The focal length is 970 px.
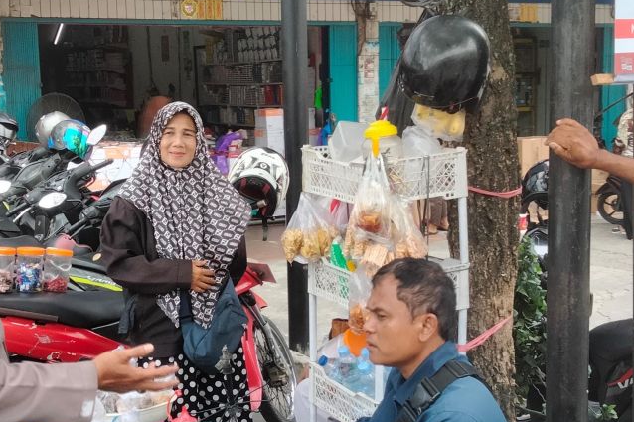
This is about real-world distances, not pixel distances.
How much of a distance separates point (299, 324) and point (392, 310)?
3.47 meters

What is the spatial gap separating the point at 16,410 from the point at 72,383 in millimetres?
129

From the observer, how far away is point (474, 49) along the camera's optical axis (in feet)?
9.59

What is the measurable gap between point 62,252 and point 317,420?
1.55 meters

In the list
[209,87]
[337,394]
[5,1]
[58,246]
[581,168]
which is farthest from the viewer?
[209,87]

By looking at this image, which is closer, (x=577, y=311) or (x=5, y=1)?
(x=577, y=311)

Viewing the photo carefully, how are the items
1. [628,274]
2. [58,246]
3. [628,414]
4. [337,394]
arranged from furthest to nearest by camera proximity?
[628,274] → [58,246] → [628,414] → [337,394]

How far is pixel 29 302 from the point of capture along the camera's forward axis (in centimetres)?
438

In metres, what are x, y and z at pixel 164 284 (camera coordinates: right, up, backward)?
(-0.57, -0.28, -3.66)

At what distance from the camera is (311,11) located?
12.0m

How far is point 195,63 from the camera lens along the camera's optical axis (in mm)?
13842

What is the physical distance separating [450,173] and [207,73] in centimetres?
1092

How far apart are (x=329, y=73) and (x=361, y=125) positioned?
9.09 meters

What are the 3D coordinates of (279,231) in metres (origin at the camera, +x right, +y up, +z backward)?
(-0.42, -0.24, -10.99)

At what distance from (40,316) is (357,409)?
1.81 m

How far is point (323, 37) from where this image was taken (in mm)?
12573

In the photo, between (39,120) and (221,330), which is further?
(39,120)

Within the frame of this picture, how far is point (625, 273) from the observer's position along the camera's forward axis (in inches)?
342

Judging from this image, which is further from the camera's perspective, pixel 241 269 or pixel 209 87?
pixel 209 87

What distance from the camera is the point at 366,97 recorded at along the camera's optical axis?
41.2 ft

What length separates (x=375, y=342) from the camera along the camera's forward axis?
2496 mm

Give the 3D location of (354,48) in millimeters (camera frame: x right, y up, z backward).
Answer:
(480, 2080, -12450)

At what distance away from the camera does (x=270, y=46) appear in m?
12.1
